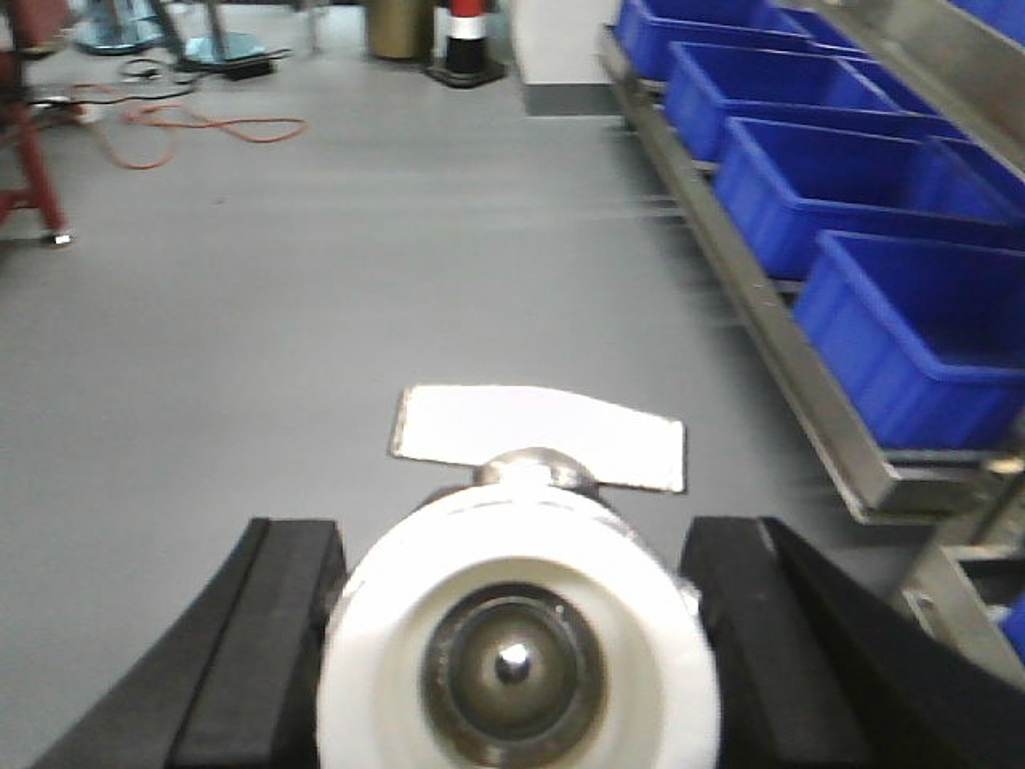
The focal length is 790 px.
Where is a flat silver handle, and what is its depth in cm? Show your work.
Location: (535, 436)
Opposite edges: (398, 413), (684, 450)
Apparent size = √((684 - 398)² + (450 - 413)²) = 288 px
Real size ≈ 9.4 cm
Distance from the camera = focal length · real size / apparent size = 790 · 9.4 / 288 = 25.8 cm
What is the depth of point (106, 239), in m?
2.077
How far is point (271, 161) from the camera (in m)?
2.454
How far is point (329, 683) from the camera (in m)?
0.093
